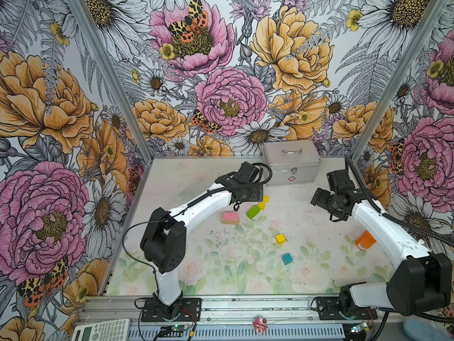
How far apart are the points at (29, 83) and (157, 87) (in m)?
0.459
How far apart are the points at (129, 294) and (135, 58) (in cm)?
90.9
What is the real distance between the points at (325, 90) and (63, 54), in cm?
98.7
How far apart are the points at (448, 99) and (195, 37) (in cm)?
90.6
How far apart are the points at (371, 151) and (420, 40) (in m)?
0.499
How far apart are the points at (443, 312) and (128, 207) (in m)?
1.330
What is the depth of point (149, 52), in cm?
84.9
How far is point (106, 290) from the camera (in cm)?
80.7
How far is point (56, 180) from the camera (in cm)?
65.3
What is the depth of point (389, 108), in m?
0.985
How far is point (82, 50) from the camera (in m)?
0.758
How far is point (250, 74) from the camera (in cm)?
92.1
